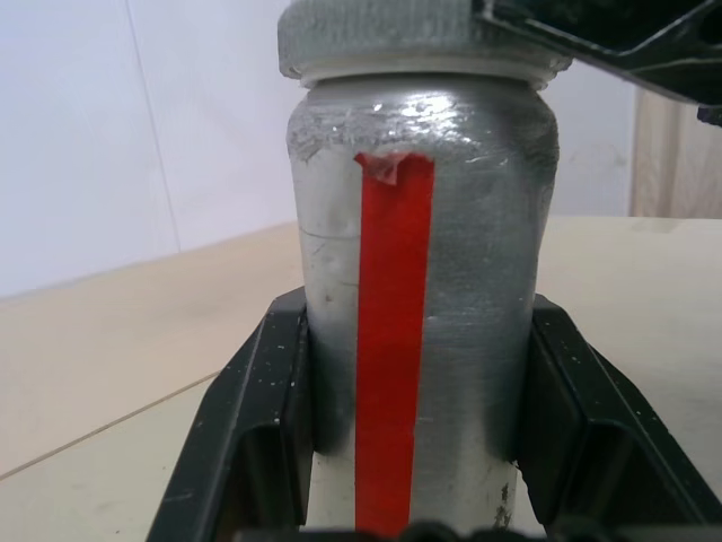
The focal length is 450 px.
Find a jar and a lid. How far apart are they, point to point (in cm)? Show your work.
Jar: at (419, 281), depth ≈ 6.1 cm
Lid: at (385, 40), depth ≈ 5.5 cm
Gap in the image plane ≈ 3.1 cm
Depth gap = 6.1 - 5.5 = 0.6 cm
Distance = sqrt(gap in the image plane^2 + depth gap^2) = sqrt(3.1^2 + 0.6^2) = 3.2 cm
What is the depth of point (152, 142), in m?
0.574
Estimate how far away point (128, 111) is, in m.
0.547
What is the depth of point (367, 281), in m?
0.062
